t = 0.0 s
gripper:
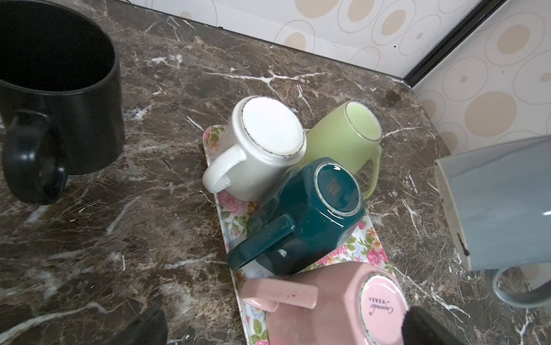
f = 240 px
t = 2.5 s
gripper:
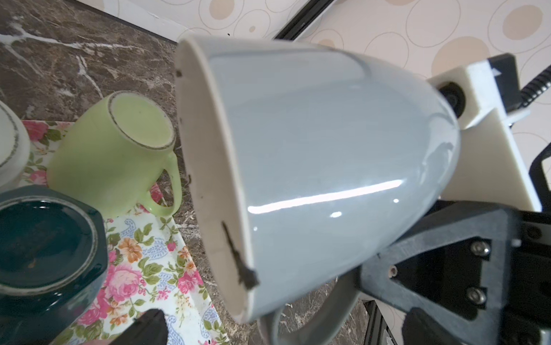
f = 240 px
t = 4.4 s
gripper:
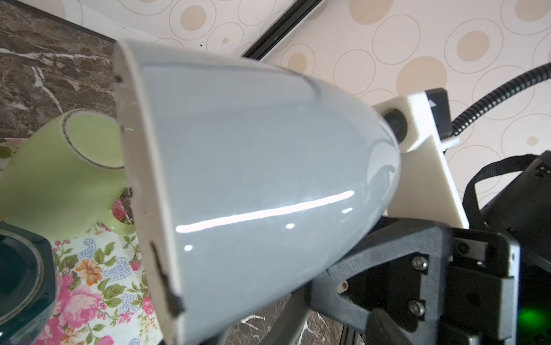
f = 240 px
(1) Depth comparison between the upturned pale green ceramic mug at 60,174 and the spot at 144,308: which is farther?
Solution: spot at 144,308
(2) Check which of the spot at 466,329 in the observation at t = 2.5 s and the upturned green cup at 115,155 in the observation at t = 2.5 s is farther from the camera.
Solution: upturned green cup at 115,155 in the observation at t = 2.5 s
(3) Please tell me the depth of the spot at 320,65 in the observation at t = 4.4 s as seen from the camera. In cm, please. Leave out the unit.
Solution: 66.1
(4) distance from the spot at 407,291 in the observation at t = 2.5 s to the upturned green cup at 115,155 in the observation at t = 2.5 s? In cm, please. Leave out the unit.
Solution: 21.9
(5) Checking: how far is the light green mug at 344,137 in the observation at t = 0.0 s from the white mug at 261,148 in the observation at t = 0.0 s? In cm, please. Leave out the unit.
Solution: 10.3
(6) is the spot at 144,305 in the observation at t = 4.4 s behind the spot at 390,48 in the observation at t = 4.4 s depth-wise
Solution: no
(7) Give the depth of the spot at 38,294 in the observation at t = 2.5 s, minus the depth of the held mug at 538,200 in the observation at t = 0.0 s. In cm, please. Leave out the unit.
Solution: -2.6
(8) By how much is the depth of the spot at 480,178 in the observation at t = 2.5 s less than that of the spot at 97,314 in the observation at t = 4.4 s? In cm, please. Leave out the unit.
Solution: 9.5
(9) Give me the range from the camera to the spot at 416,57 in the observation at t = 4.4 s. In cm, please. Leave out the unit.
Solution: 56.8
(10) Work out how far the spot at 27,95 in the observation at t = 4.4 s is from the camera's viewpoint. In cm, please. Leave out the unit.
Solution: 28.8
